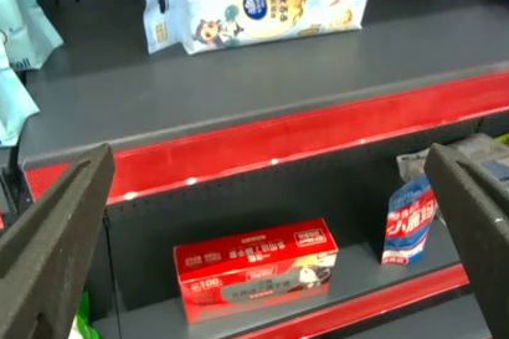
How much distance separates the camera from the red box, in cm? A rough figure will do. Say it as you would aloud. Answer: fifty-nine centimetres
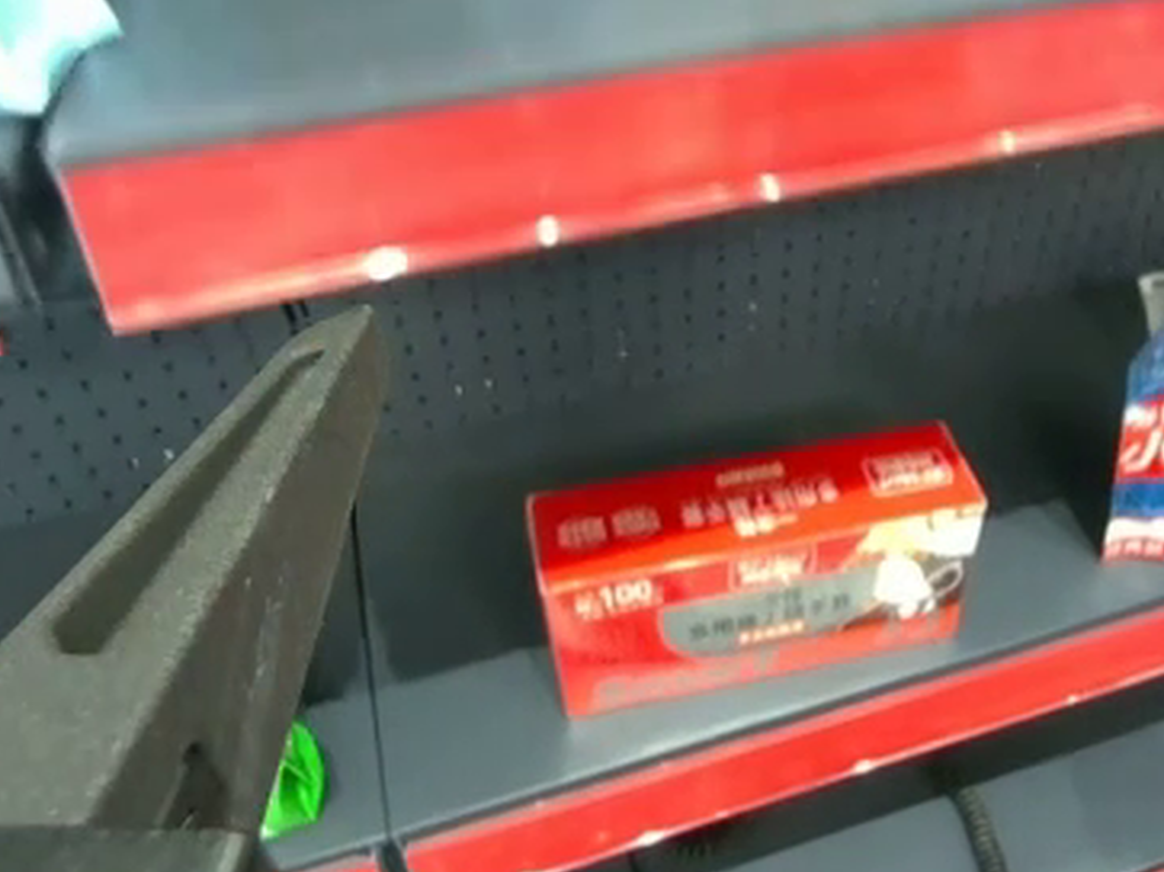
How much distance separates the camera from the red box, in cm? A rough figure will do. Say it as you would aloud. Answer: fifty-five centimetres
